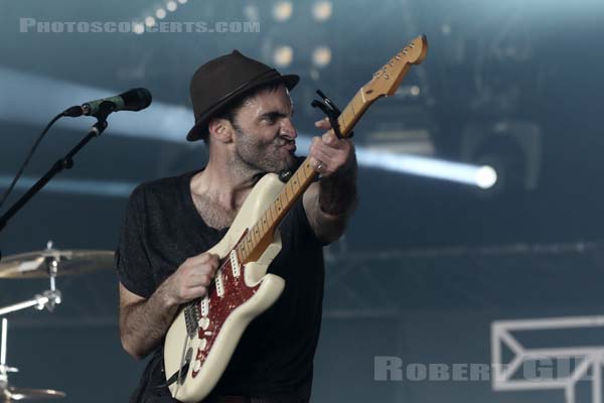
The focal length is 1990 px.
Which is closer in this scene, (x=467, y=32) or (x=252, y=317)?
(x=252, y=317)

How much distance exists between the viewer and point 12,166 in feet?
41.4

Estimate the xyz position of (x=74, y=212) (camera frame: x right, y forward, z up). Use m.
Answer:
(-1.43, 12.53, -0.07)

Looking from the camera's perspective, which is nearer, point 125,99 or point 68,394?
point 125,99

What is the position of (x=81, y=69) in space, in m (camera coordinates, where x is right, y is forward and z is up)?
(-1.36, 12.22, 0.81)

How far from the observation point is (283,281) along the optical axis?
13.4ft

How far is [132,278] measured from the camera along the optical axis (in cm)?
469

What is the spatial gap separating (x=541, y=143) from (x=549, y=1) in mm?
831

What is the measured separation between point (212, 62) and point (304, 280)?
0.67 meters

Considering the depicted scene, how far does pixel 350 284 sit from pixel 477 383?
126cm

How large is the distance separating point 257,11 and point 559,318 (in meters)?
2.48

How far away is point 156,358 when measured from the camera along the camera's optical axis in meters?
4.65

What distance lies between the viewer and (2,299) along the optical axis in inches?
503

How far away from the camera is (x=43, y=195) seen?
1248 cm

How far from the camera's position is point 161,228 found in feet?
15.3

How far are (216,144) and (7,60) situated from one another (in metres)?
7.64

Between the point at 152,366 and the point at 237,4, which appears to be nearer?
the point at 152,366

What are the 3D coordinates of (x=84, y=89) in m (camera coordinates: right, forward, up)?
(-1.33, 12.16, 0.69)

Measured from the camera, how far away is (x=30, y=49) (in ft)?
40.2

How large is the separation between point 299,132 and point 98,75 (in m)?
1.33

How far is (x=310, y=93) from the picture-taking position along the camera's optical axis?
11.4 meters
